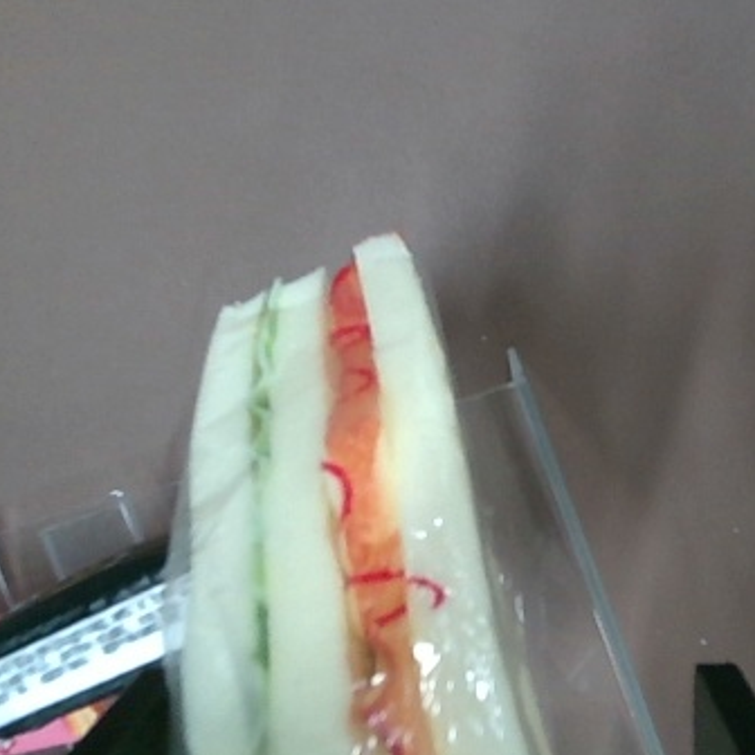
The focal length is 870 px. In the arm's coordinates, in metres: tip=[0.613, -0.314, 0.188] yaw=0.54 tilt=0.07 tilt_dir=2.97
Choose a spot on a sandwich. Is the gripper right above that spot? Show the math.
Sandwich: at (365, 646)
Where the gripper would land: (450, 673)
Offset right in the picture ≈ -0.009 m
Offset up in the picture ≈ 0.014 m
Picture right, in the arm's axes = (cos(yaw), sin(yaw)) = (cos(0.54), sin(0.54)) = (0.858, 0.514)
Picture up, in the arm's axes = (-sin(yaw), cos(yaw)) = (-0.514, 0.858)
Move = offset right × picture right + offset up × picture up = -0.009 × (0.858, 0.514) + 0.014 × (-0.514, 0.858) = (-0.015, 0.007) m
Goal = tip + move = (0.613, -0.314) + (-0.015, 0.007) = (0.598, -0.307) m
Distance to move = √((-0.015)² + 0.007²) = 0.017 m
Lined up (within 0.02 m)? 0.017 < 0.02, so yes
